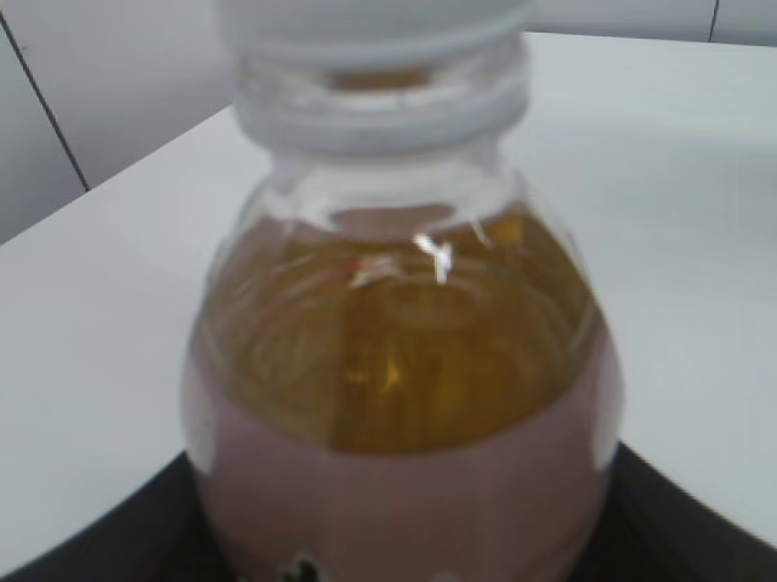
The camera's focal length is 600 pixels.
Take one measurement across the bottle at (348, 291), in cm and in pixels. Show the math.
Real span ~ 22.3 cm
Edge pixels: (206, 291), (590, 291)
Apparent span = 590 - 206 = 384 px
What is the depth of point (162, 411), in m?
0.300
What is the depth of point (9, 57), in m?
0.490
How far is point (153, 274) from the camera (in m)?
0.392
